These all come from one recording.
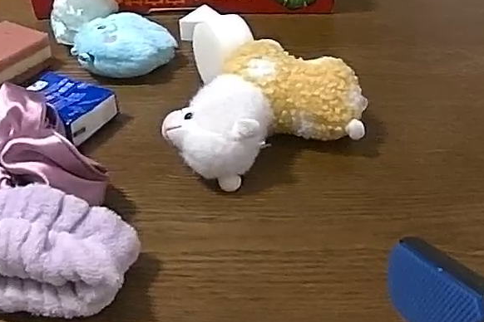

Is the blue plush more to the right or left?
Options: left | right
left

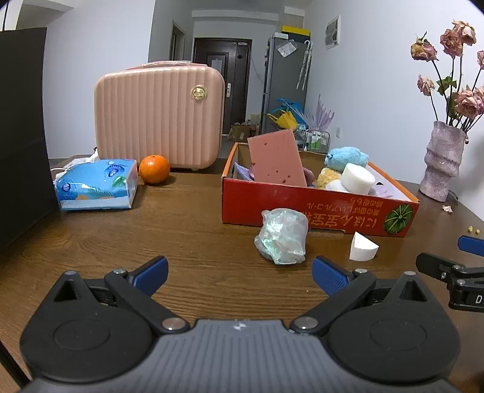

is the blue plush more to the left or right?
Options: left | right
right

